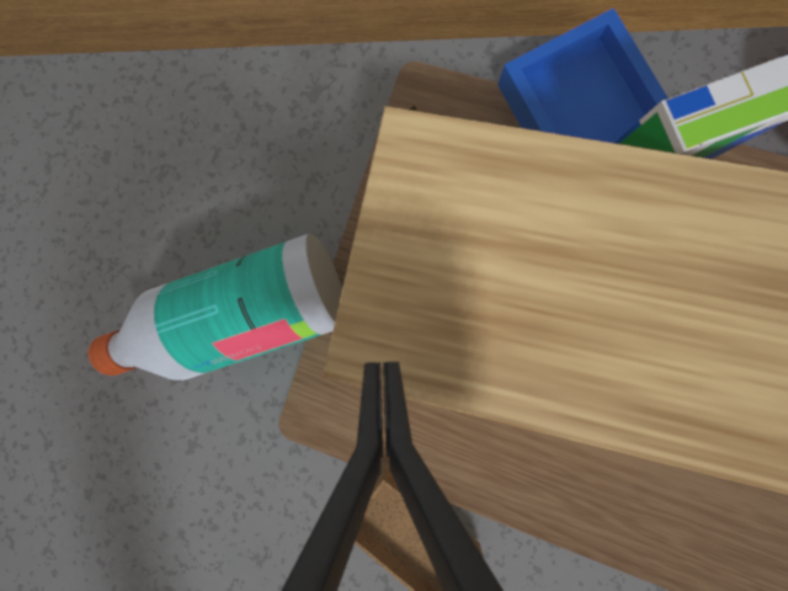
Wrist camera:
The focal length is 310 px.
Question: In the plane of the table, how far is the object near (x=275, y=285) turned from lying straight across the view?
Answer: 18 deg

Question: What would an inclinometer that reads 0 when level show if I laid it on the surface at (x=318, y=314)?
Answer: 42 deg

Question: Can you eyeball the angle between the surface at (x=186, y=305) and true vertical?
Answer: 78 deg

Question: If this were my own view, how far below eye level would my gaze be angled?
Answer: 84 deg

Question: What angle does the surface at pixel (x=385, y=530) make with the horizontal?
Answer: 0 deg

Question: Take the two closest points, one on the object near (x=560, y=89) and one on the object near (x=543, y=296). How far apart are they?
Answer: 2 centimetres

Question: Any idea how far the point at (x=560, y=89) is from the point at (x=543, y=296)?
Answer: 19 centimetres

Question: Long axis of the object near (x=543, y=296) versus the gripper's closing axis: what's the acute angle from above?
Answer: 15 deg

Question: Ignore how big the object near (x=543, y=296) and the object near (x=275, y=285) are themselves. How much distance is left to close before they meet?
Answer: 1 centimetre

